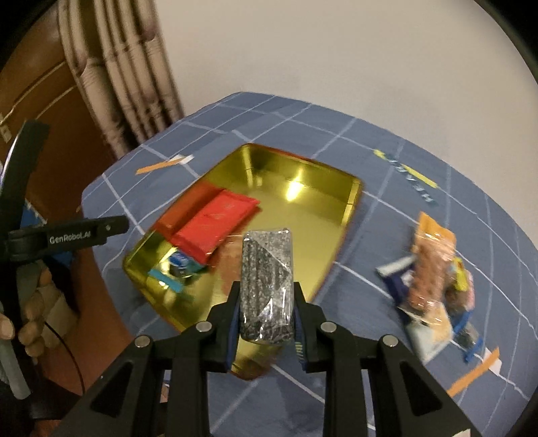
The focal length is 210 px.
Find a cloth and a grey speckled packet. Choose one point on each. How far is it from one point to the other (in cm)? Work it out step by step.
Cloth: at (275, 404), depth ≈ 13.8 cm
Grey speckled packet: at (266, 296), depth ≈ 9.7 cm
Gap in the image plane ≈ 12.3 cm
Depth gap = 13.8 - 9.7 = 4.1 cm
Distance = sqrt(gap in the image plane^2 + depth gap^2) = sqrt(12.3^2 + 4.1^2) = 13.0 cm
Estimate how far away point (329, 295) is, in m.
0.20
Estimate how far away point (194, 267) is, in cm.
21.3
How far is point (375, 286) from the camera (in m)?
0.19
